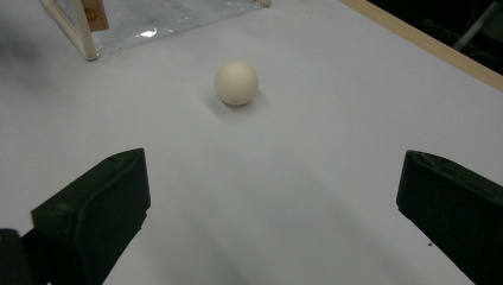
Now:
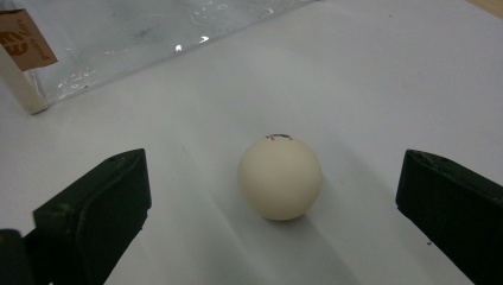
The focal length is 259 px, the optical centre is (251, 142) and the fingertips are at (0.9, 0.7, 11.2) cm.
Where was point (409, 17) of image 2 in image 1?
[322, 19]
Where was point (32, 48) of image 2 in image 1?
[99, 18]
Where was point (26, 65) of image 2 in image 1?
[93, 28]
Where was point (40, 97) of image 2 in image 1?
[95, 50]
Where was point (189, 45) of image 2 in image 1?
[182, 29]
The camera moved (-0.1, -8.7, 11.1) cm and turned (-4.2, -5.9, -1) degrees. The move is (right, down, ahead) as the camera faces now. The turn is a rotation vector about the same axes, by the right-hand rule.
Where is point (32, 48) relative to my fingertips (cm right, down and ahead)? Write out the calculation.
In image 1: (99, 18)
Lens distortion: small
Without the rotation = (99, 18) rotated by (4.2, 5.9, 1) degrees = (130, -1)
Disparity in x = 130 - 32 = 98 px
Pixels from centre = 130 - 251 = -121 px
Depth = (focal length * move right - pixels from centre * move ahead) / disparity = (259 * (-0.1) - (-121) * 11.1) / 98 = (-25.9 - (-1343.1)) / 98 = 1317.2 / 98 = 13.4 cm
Right of the camera = (x - centre x) * depth / focal length = (32 - 251) * 13.4 / 259 = -11.3 cm
Down from the camera = (y - centre y) * depth / focal length = (48 - 142) * 13.4 / 259 = -4.9 cm
Offset = (right, down, depth) - fingertips = (-11.3, -4.9, 13.4) - (0.9, 0.7, 11.2) = (-12.2, -5.6, 2.2) cm
Would closing now pinch that exact spot? no
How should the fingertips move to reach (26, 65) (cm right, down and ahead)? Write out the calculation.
In image 1: (93, 28)
Lens distortion: small
Without the rotation = (93, 28) rotated by (4.2, 5.9, 1) degrees = (125, 9)
Disparity in x = 125 - 26 = 99 px
Pixels from centre = 125 - 251 = -126 px
Depth = (focal length * move right - pixels from centre * move ahead) / disparity = (259 * (-0.1) - (-126) * 11.1) / 99 = (-25.9 - (-1398.6)) / 99 = 1372.7 / 99 = 13.9 cm
Right of the camera = (x - centre x) * depth / focal length = (26 - 251) * 13.9 / 259 = -12.1 cm
Down from the camera = (y - centre y) * depth / focal length = (65 - 142) * 13.9 / 259 = -4.1 cm
Offset = (right, down, depth) - fingertips = (-12.1, -4.1, 13.9) - (0.9, 0.7, 11.2) = (-13.0, -4.8, 2.7) cm
Would closing now pinch that exact spot? no
